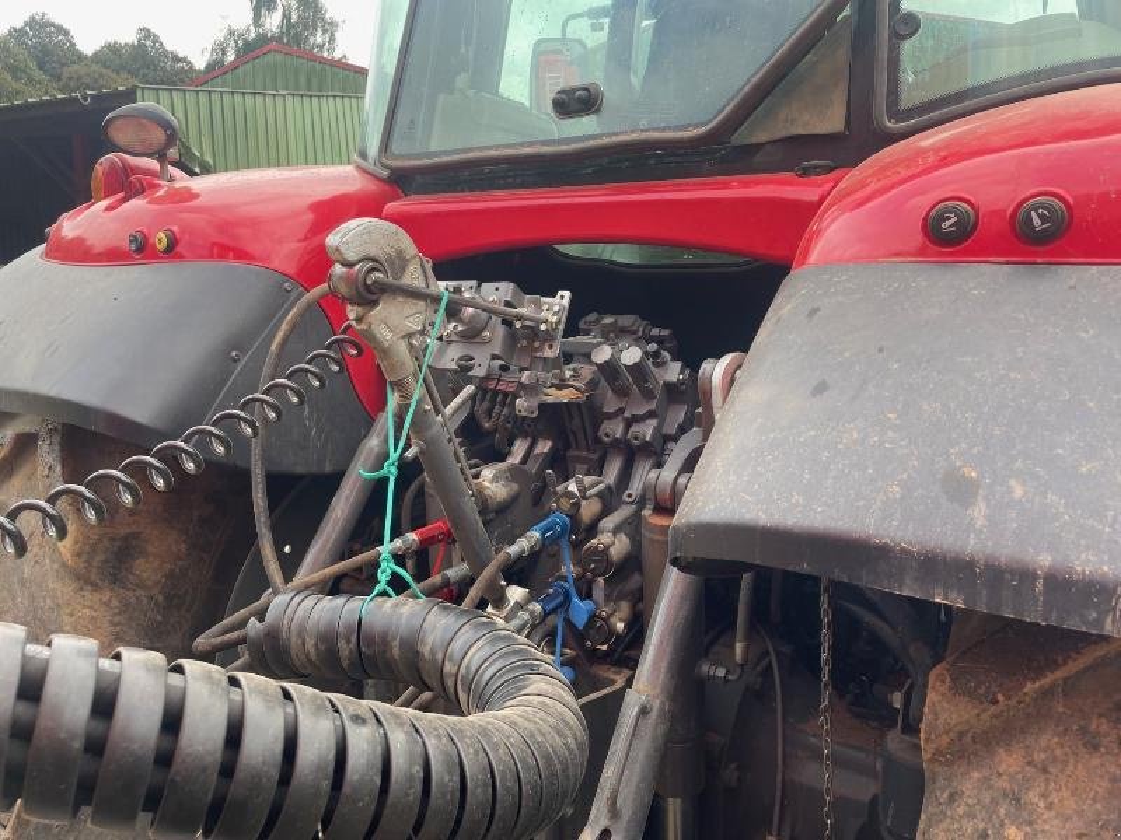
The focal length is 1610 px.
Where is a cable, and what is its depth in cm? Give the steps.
Pixel: (258, 441)
Endpoints: (269, 587), (300, 298)
Size in the image = sqrt((300 - 269)**2 + (587 - 298)**2) = 291 px
Physical size ~ 44.5 cm
Depth = focal length * physical size / size in the image = 1610 * 44.5 / 291 = 246.2 cm
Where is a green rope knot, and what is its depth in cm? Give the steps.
Pixel: (393, 469)
Endpoints: (365, 609), (446, 290)
Size in the image = sqrt((446 - 365)**2 + (609 - 290)**2) = 329 px
Physical size ~ 43.9 cm
Depth = focal length * physical size / size in the image = 1610 * 43.9 / 329 = 214.8 cm
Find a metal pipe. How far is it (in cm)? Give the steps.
Pixel: (454, 496)
Endpoints: (418, 405), (499, 604)
Size in the image = sqrt((499 - 418)**2 + (604 - 405)**2) = 215 px
Physical size ~ 30.7 cm
Depth = focal length * physical size / size in the image = 1610 * 30.7 / 215 = 229.9 cm
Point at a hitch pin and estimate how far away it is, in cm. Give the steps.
Pixel: (437, 294)
Endpoints: (355, 268), (549, 322)
Size in the image = sqrt((549 - 355)**2 + (322 - 268)**2) = 201 px
Physical size ~ 27.0 cm
Depth = focal length * physical size / size in the image = 1610 * 27.0 / 201 = 216.3 cm
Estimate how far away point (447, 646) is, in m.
2.029
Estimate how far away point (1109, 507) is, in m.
1.685
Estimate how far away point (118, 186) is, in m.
2.949
